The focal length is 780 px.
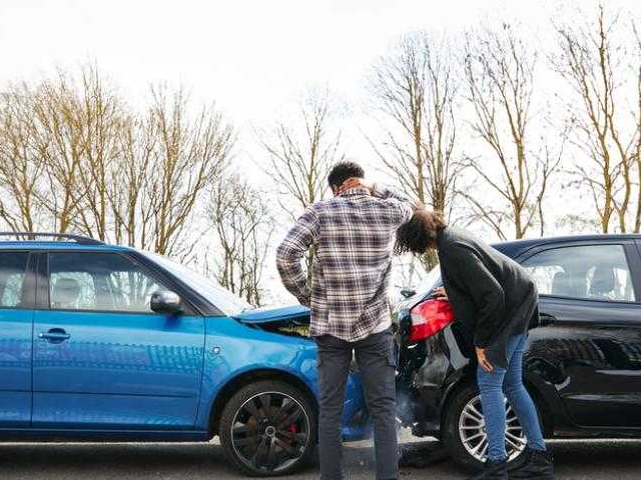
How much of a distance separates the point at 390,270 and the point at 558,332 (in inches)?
54.3

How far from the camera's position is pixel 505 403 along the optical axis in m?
5.07

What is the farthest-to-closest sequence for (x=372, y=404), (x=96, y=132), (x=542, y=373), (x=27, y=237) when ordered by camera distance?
(x=96, y=132)
(x=27, y=237)
(x=542, y=373)
(x=372, y=404)

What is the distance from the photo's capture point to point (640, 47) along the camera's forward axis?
21.5 metres

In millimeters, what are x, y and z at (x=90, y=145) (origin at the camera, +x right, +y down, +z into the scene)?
(-7742, -3197, 26691)

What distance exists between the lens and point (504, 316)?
4.60 metres

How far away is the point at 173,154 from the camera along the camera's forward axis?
2800 centimetres

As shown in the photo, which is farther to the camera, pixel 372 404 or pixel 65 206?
pixel 65 206

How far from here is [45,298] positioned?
5375 mm

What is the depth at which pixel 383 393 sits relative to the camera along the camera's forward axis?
4221mm

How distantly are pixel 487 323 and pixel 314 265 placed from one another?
43.7 inches

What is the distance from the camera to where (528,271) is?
5129 millimetres

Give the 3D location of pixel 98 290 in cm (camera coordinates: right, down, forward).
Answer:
(-150, 34, 538)

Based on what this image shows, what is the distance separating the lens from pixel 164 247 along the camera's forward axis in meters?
29.0

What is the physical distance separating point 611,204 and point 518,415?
18373 mm

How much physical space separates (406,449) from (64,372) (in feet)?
8.55

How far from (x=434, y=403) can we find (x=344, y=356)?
110 centimetres

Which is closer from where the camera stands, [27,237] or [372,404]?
[372,404]

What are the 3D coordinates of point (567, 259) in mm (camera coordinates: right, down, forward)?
(1680, 133, 5267)

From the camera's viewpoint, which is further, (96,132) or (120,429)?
(96,132)

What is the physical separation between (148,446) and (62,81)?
22.2 metres

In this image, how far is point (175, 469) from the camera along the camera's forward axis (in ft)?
18.3

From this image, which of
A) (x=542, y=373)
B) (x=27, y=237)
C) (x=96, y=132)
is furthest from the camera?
(x=96, y=132)
